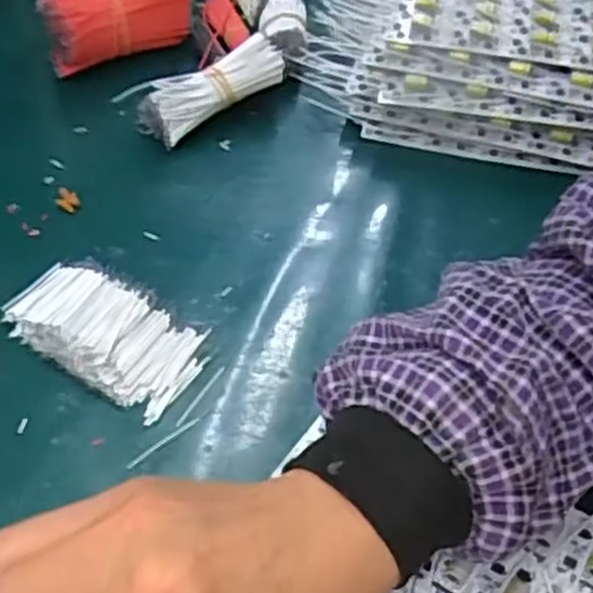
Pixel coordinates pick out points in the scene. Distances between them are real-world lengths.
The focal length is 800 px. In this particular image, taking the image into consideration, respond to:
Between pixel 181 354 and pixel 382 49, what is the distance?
233mm

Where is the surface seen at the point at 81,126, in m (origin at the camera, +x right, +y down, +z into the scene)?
(-0.129, -0.102, 0.487)

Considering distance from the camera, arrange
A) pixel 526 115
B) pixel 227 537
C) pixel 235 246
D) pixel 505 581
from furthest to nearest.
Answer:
pixel 526 115
pixel 235 246
pixel 505 581
pixel 227 537

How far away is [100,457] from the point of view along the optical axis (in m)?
0.34

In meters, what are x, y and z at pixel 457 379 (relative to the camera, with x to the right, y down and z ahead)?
(0.057, 0.029, 0.286)

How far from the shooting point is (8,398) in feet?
1.17

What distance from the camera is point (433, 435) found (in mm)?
276

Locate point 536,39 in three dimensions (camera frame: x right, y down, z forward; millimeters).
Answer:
(137, -147, 475)

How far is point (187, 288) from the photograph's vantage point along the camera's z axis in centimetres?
40.6

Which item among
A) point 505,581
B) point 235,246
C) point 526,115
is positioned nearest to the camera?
point 505,581

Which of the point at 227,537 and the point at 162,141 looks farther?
the point at 162,141

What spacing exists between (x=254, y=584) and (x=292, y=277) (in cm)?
20.9

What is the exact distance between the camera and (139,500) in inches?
9.29

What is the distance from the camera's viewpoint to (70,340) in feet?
1.19

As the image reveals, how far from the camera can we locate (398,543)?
0.27 m

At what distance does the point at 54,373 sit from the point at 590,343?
0.752 ft

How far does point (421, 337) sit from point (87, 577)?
0.15 metres

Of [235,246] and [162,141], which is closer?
[235,246]

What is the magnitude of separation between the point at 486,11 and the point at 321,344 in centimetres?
24.5

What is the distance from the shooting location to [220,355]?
38.1 centimetres

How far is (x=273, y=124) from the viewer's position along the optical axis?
500 mm

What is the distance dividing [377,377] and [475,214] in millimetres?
193

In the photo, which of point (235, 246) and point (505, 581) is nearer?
point (505, 581)
